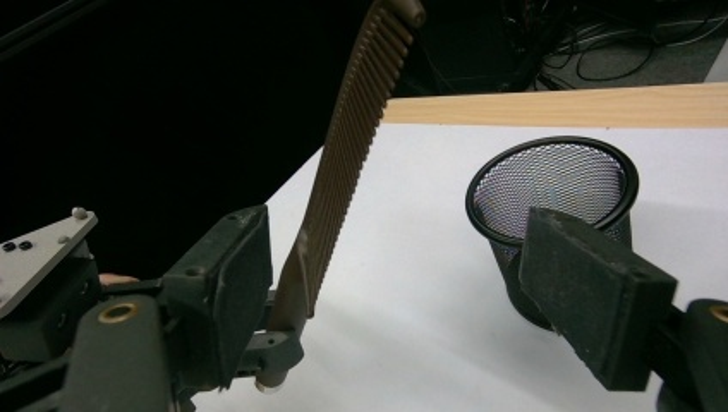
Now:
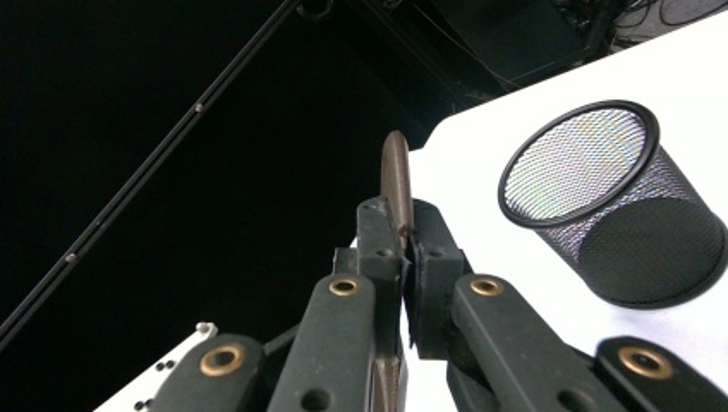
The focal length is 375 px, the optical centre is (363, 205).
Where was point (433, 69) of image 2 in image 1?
hidden
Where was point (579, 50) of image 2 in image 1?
[510, 73]
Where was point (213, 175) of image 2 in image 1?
[108, 80]
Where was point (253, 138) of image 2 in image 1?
[169, 51]
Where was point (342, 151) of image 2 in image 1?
[267, 98]
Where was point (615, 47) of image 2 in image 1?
[537, 81]
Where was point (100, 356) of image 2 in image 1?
out of view
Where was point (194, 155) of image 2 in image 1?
[88, 48]
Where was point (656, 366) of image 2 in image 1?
on the gripper
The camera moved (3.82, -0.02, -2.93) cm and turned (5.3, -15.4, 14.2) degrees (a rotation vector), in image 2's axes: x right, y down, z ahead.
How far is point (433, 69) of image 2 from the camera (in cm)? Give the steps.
Match in image 1: hidden, so can't triangulate
Estimated depth: about 145.8 cm
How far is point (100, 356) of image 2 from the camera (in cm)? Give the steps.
Match in image 1: out of view, so can't triangulate
Estimated depth: about 109.1 cm
